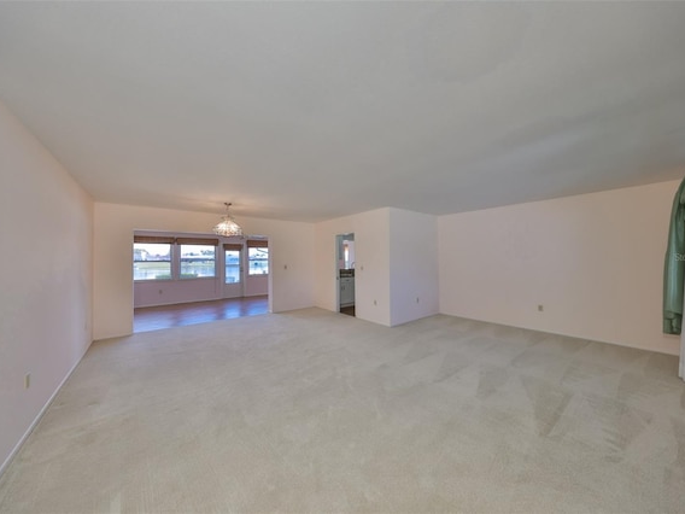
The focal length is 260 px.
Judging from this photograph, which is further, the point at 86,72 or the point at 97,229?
the point at 97,229

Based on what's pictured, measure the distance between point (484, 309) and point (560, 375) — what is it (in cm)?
258

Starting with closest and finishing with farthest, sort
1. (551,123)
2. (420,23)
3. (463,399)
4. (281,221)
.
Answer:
(420,23)
(551,123)
(463,399)
(281,221)

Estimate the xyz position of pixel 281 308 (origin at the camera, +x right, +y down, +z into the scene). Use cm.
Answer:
(-159, 130, 647)

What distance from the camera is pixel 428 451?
180 cm

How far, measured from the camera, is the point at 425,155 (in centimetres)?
259

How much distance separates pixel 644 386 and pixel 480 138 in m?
3.02

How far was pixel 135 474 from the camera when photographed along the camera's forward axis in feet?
4.98

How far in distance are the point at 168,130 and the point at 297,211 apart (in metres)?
3.43

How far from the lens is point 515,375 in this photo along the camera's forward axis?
298cm

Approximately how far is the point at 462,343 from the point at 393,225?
239 centimetres

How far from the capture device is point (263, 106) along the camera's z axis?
5.55 feet

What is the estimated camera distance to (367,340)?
4169 mm

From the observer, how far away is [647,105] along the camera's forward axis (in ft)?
6.06

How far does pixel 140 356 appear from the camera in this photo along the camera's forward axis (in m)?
3.44

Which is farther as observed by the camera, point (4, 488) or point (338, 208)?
point (338, 208)

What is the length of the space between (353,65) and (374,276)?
4.29 metres

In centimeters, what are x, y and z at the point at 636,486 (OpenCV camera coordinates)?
(168, 132, 156)

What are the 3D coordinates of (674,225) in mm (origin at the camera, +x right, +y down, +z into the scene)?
(3798, -372, 3144)

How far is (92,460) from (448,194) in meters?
4.84

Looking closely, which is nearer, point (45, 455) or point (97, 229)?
point (45, 455)

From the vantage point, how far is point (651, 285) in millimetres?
3824

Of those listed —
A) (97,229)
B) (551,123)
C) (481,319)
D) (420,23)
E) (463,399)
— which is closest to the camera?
(420,23)
